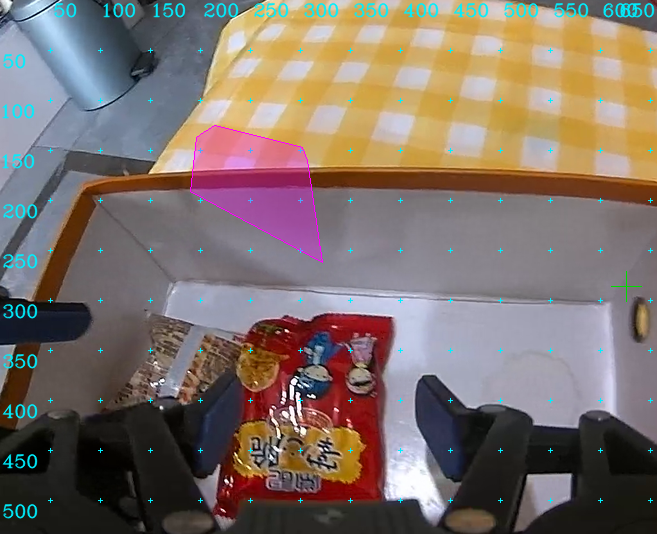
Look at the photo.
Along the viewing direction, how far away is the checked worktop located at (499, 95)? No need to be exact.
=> 35 centimeters or so.
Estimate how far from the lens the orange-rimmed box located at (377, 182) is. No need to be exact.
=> I'd estimate 20 centimeters.
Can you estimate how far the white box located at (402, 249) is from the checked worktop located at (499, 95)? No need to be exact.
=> 20 centimeters or so.
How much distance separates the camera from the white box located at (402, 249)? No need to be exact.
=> Maybe 24 centimeters.
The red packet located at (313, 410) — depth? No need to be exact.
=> 24 centimeters or so.
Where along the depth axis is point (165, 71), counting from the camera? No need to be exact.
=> It's 120 centimeters away.
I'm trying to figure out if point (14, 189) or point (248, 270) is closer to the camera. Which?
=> It looks like point (248, 270) is nearer.
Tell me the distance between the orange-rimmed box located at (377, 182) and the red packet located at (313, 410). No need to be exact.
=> About 12 centimeters apart.
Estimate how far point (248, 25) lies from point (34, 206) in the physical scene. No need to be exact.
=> Just about 84 centimeters.
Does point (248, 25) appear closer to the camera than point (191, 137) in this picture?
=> No.
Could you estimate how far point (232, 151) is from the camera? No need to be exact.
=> It's 38 centimeters away.
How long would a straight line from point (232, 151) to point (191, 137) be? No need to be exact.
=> Roughly 5 centimeters in a straight line.
